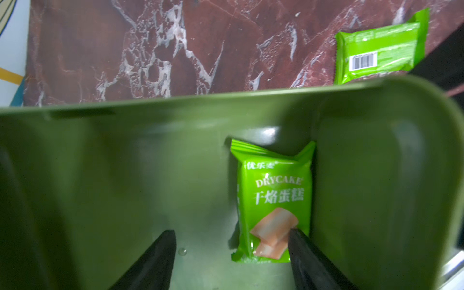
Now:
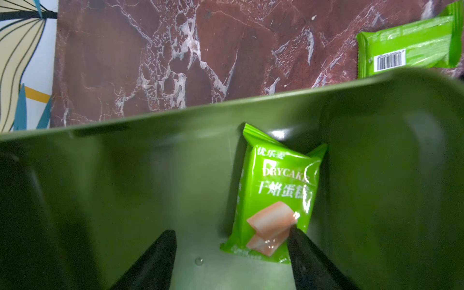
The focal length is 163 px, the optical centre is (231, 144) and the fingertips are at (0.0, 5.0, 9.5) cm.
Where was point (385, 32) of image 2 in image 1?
[361, 33]
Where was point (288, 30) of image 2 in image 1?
[273, 24]
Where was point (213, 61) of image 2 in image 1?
[199, 51]
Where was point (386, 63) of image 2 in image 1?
[360, 63]
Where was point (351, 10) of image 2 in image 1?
[332, 10]
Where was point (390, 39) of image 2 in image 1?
[364, 41]
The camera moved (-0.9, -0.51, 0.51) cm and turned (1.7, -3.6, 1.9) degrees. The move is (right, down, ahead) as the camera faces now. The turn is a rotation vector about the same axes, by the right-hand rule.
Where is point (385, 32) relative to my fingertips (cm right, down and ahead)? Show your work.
Same point in image 1: (361, 33)
Lens distortion: small
Corrected for the turn = (361, 33) rotated by (-1.7, 3.6, -1.9) degrees = (372, 30)
Disparity in x = 372 − 385 = -13 px
Pixels from centre = 372 − 231 = 141 px
Depth = (focal length × move right − pixels from centre × move ahead) / disparity = (163 × (-0.9) − 141 × 0.51) / (-13) = (-146.7 − 71.91) / (-13) = -218.61 / (-13) = 16.8 cm
Right of the camera ≈ 16.0 cm
Down from the camera ≈ -10.9 cm
From the fingertips = (right, down, depth) − fingertips = (16.0, -10.9, 16.8) − (0.0, 5.0, 9.5) = (16.0, -15.9, 7.3) cm
Between the fingers? no
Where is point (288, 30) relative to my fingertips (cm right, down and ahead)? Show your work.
Same point in image 1: (273, 24)
Lens distortion: small
Corrected for the turn = (273, 24) rotated by (-1.7, 3.6, -1.9) degrees = (279, 28)
Disparity in x = 279 − 288 = -9 px, too small to triangulate
Depth ≈ 19.9 cm
Right of the camera ≈ 7.0 cm
Down from the camera ≈ -13.1 cm
From the fingertips = (right, down, depth) − fingertips = (7.0, -13.1, 19.9) − (0.0, 5.0, 9.5) = (7.0, -18.1, 10.4) cm
Between the fingers? no
